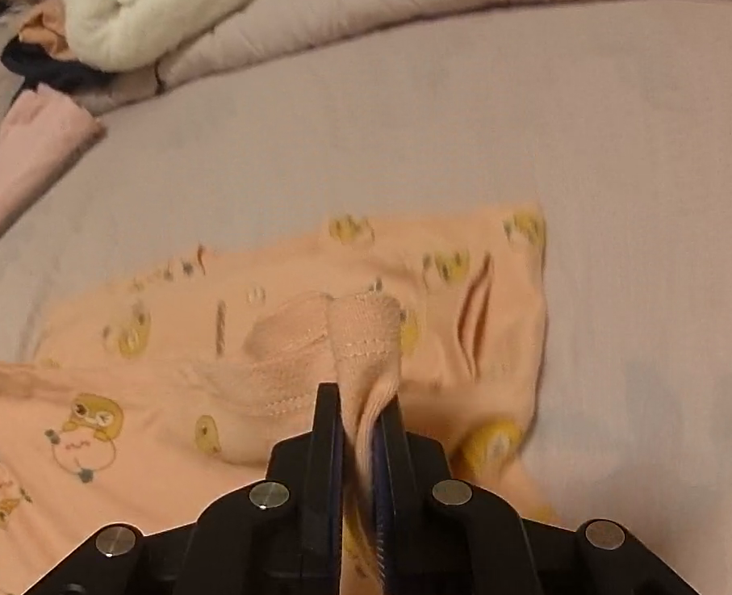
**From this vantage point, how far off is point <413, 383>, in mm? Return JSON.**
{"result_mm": 219}

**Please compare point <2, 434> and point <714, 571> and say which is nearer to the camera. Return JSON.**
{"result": "point <714, 571>"}

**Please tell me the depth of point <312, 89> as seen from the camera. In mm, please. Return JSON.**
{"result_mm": 481}

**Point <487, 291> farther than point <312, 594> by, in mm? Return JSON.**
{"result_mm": 167}

